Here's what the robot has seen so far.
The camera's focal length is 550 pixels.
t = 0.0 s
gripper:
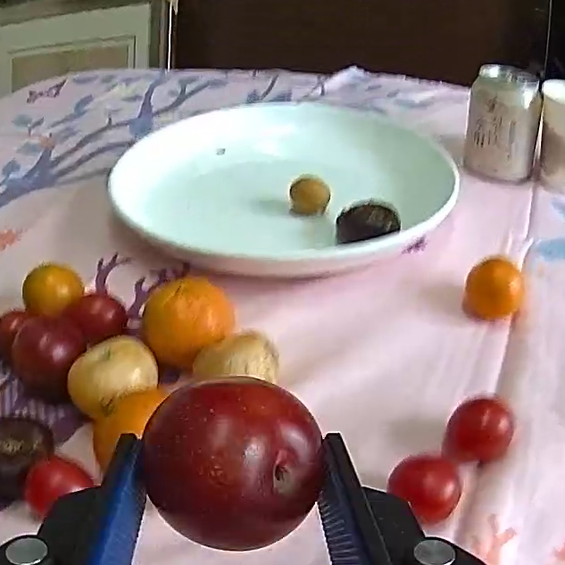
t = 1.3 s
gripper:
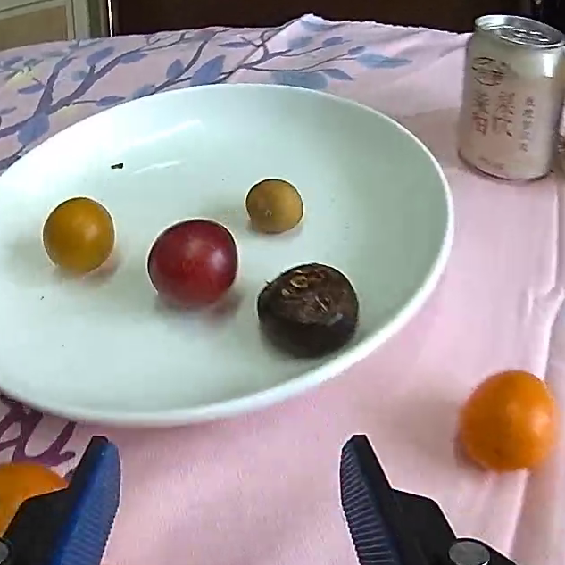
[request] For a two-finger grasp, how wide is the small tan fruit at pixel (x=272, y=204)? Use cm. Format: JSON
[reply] {"result_cm": 3.0}
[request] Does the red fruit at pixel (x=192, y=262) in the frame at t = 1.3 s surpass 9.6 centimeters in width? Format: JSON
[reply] {"result": false}
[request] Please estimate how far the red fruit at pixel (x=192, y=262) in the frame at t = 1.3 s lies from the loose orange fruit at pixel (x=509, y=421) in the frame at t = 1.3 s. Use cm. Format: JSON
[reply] {"result_cm": 14.0}
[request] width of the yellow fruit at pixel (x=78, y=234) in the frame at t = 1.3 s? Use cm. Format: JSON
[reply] {"result_cm": 3.7}
